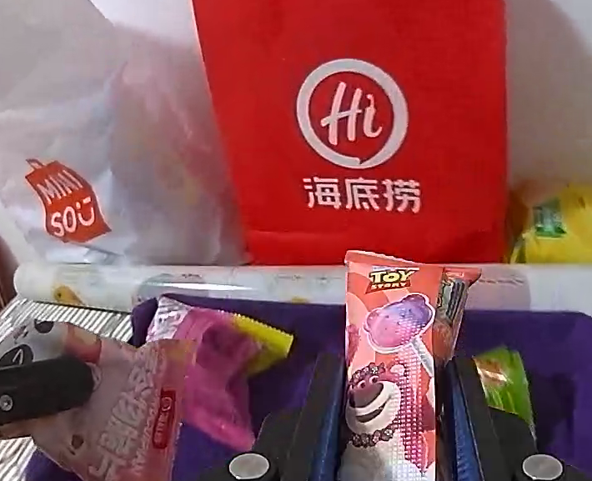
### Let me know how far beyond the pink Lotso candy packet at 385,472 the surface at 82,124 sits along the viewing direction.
Roughly 306 millimeters.

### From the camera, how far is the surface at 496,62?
Roughly 299 millimeters.

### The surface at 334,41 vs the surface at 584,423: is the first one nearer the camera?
No.

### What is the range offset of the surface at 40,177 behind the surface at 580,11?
Roughly 94 millimeters.

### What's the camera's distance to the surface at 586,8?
Roughly 360 millimeters.

